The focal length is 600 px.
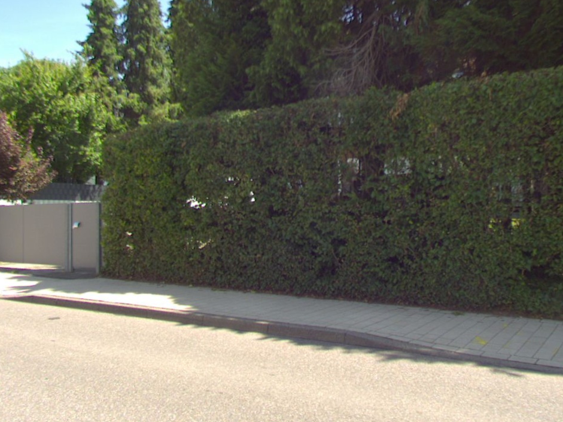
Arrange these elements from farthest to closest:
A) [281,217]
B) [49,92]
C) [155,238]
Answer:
1. [49,92]
2. [155,238]
3. [281,217]

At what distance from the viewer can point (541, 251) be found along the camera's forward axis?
6794mm

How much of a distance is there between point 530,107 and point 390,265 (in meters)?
2.61

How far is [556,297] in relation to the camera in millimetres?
6840

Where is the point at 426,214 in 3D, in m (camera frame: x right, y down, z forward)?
(1.82, 0.05, 7.50)

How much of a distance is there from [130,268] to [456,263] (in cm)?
617

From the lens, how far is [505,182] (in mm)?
6904

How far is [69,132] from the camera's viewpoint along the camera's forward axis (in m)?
20.7

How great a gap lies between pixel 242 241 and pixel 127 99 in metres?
17.4

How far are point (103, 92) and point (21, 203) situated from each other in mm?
7076

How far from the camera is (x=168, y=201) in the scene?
10229 mm

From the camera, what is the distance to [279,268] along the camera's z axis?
29.6 ft

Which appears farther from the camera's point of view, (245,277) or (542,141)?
(245,277)

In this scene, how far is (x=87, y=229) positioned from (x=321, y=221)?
20.7 feet

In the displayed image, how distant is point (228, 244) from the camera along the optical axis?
950 centimetres

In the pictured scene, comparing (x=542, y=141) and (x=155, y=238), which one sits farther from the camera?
(x=155, y=238)

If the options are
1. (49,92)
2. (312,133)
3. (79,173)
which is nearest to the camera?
(312,133)

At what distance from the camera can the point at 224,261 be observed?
9.91 meters

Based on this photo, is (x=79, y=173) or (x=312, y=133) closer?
(x=312, y=133)

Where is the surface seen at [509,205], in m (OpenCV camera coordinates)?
(2.63, -0.06, 6.88)

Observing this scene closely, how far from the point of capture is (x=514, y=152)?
690cm

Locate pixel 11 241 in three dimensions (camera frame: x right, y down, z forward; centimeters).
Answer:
(-653, 70, 1444)

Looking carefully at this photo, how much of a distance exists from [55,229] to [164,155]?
4535mm
